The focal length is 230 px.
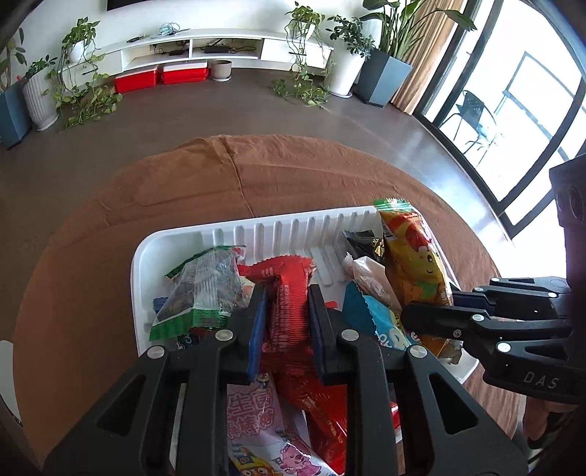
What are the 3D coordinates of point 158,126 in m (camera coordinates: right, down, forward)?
(-0.678, -0.578, 0.959)

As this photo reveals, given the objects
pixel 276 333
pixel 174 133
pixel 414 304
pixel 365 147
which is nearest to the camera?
pixel 276 333

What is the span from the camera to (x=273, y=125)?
44.76 inches

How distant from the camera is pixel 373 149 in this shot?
1259 mm

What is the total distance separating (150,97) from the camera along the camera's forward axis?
3.630 ft

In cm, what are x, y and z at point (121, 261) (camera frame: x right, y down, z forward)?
(-12.1, 1.9, 13.3)

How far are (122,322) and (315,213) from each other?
6.57 inches

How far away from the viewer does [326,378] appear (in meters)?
0.061

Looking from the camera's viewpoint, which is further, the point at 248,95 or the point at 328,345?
the point at 248,95

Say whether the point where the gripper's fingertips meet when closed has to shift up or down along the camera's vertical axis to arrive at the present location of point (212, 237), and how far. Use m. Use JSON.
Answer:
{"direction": "up", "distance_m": 0.034}

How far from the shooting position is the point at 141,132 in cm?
91.3

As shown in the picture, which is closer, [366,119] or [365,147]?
[365,147]

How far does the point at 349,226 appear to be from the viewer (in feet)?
0.652

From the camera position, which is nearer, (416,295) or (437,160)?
(416,295)

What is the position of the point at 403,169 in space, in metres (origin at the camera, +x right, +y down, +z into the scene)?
(0.727, -0.415, 1.243)

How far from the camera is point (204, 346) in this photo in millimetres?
65

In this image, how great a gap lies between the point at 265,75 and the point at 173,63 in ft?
2.564

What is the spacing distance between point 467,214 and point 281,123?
4.642ft

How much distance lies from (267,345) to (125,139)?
4.109 feet

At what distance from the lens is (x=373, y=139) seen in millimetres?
1346

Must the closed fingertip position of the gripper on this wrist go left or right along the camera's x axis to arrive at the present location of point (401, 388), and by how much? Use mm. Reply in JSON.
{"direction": "right", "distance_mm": 39}

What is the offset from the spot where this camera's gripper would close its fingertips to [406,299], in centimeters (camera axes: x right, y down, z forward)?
(8.0, 0.8, 0.1)

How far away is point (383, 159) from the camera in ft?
4.065

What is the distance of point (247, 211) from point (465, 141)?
262.5 cm

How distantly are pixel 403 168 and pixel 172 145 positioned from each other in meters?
1.316

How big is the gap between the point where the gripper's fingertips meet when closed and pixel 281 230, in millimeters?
60

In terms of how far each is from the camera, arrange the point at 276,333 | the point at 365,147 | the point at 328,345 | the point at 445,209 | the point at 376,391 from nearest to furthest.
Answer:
the point at 376,391, the point at 328,345, the point at 276,333, the point at 445,209, the point at 365,147
